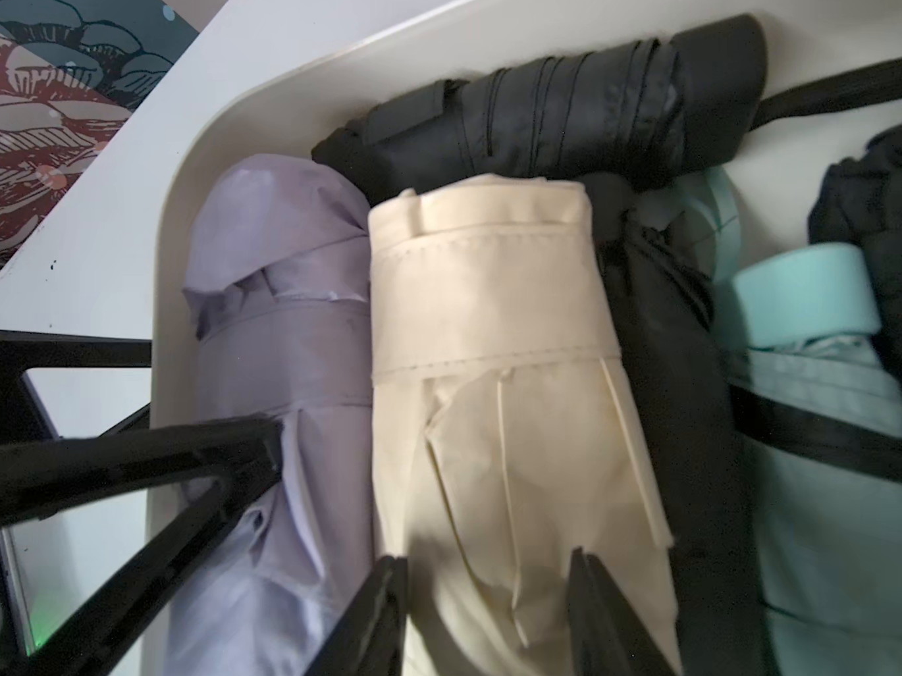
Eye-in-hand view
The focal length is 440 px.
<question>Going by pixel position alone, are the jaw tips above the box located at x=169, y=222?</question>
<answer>No.</answer>
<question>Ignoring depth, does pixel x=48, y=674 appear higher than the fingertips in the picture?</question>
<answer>No.</answer>
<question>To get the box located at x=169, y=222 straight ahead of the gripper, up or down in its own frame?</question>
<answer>It's up.</answer>
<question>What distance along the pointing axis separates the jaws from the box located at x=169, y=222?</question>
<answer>104 millimeters ahead.</answer>
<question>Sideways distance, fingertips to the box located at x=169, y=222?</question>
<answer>Maybe 121 millimeters left.</answer>
